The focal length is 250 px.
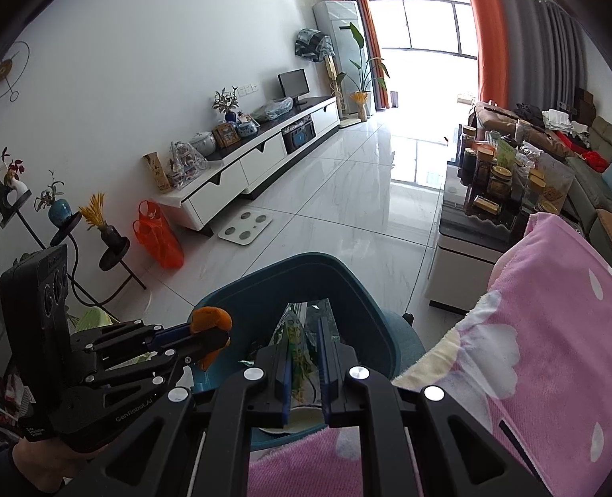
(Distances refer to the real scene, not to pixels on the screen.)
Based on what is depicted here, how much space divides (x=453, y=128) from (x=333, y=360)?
123.70 inches

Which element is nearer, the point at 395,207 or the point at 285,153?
the point at 395,207

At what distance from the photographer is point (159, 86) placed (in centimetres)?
110.8

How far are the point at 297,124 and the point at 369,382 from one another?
2.103 metres

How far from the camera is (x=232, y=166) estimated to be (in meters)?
1.456

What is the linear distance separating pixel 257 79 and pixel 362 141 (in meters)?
1.146

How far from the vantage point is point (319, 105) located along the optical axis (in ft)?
6.716

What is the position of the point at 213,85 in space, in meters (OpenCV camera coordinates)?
(-0.680, -1.239, 1.440)

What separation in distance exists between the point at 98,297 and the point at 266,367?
1.673m

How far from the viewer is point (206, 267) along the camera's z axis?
128.3 centimetres

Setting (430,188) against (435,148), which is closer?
(430,188)

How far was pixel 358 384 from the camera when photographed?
0.223 ft

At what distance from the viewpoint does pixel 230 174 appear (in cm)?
146.4

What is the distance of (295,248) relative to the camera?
127.0cm

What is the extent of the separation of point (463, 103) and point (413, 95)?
82.5cm

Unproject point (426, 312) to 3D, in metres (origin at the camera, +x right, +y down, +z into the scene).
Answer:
(0.478, 0.247, 0.856)

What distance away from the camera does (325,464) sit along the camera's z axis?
97 millimetres

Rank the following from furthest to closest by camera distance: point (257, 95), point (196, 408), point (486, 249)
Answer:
point (257, 95) → point (486, 249) → point (196, 408)

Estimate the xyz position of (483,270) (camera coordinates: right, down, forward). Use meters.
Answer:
(0.533, 0.055, 0.589)

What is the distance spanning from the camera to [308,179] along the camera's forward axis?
1787 millimetres

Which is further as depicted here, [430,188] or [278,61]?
[278,61]

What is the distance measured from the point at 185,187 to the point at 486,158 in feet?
4.951

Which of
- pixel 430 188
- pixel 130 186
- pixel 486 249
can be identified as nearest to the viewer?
pixel 486 249
